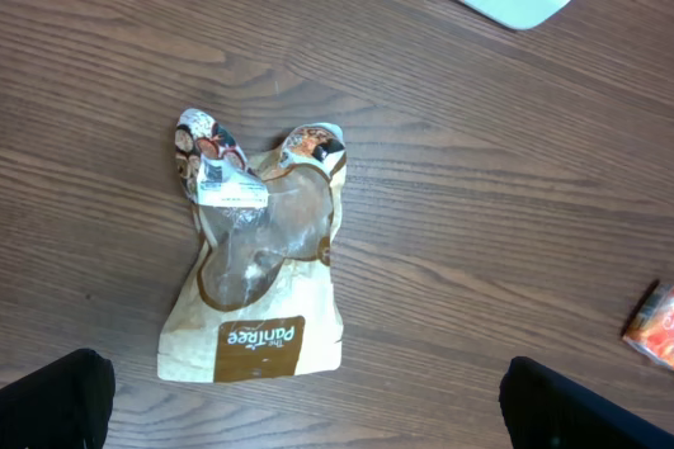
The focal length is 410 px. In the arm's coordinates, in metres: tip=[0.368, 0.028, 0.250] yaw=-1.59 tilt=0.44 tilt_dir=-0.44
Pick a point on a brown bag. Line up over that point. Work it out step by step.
Brown bag: at (258, 272)
Spot straight below the gripper: (246, 258)
Offset right in the picture ~ 0.009 m
Offset up in the picture ~ -0.010 m
Picture right, in the arm's axes = (cos(yaw), sin(yaw)) = (cos(-1.59), sin(-1.59)) = (-0.019, -1.000)
Picture up, in the arm's axes = (-sin(yaw), cos(yaw)) = (1.000, -0.019)
Move = offset right * picture right + offset up * picture up = 0.009 * (-0.019, -1.000) + (-0.010) * (1.000, -0.019) = (-0.010, -0.009) m
Goal = tip + move = (0.368, 0.028) + (-0.010, -0.009) = (0.358, 0.019) m
Length of the move = sqrt((-0.010)**2 + (-0.009)**2) = 0.013 m
Already lined up (within 0.02 m)? 0.013 < 0.02, so yes
